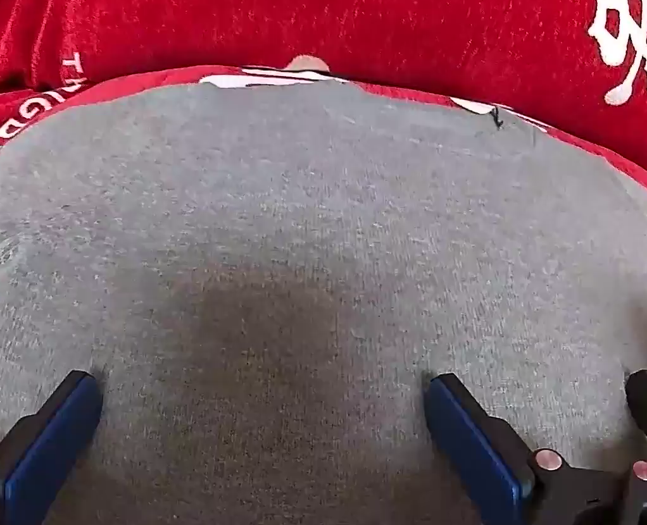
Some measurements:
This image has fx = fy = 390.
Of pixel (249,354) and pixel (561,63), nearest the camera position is pixel (249,354).
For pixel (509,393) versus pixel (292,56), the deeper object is pixel (292,56).
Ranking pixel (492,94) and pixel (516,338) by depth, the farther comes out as pixel (492,94).
